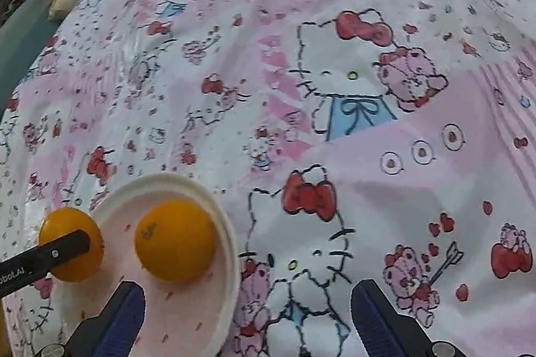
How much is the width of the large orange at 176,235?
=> Roughly 6.1 centimetres.
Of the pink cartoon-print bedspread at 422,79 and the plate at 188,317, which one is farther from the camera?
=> The plate.
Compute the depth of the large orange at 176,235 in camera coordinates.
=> Roughly 22.4 centimetres.
